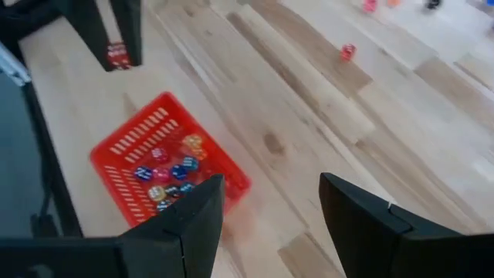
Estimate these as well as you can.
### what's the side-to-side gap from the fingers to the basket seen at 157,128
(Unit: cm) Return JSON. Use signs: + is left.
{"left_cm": 12.9}

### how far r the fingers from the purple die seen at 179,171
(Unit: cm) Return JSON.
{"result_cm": 21.2}

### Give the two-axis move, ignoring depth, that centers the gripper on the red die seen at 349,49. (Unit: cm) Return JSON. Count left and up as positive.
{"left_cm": -11.7, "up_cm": 5.1}

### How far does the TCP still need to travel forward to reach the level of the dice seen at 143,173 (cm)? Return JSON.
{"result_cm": 17.3}

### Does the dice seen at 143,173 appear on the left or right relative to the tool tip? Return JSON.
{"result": "left"}

